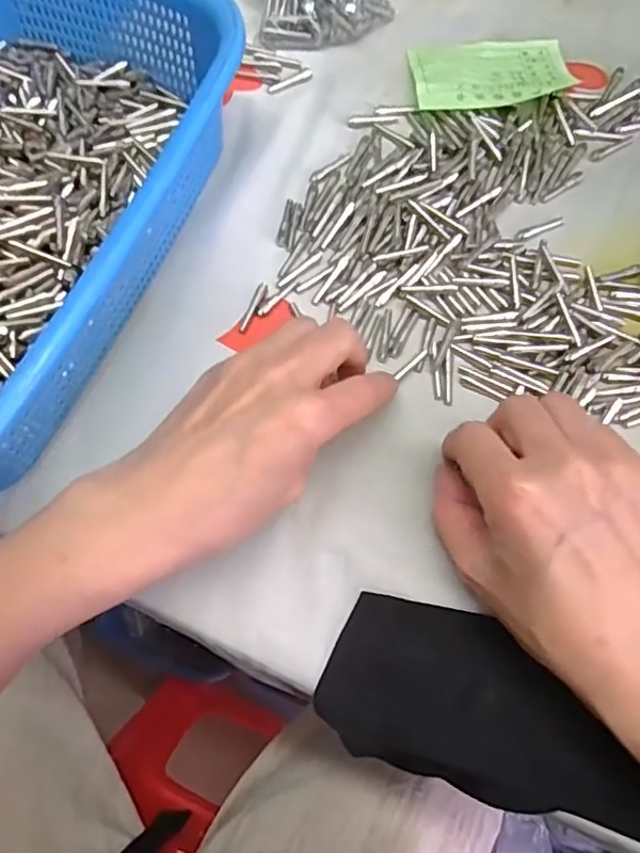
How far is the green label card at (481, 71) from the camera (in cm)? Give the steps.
Edge pixels: (413, 83), (566, 67)
Real size ~ 9.2 cm
Apparent size = sqrt((566 - 413)**2 + (83 - 67)**2) = 154 px
Focal length ~ 600 px
Depth = focal length * real size / apparent size = 600 * 9.2 / 154 = 35.8 cm
